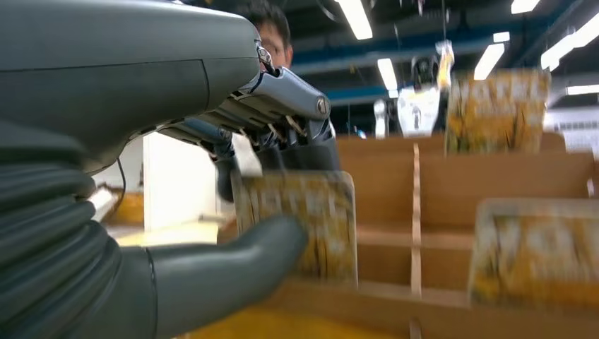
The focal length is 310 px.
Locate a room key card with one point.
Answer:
(310,222)

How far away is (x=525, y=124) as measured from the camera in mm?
204

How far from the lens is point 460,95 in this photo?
0.693ft

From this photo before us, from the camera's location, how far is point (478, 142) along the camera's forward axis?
0.704 feet

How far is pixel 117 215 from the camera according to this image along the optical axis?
608 mm

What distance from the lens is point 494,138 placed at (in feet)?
0.69

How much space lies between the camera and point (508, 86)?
0.659ft

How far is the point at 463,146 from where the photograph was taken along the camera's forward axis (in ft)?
0.72
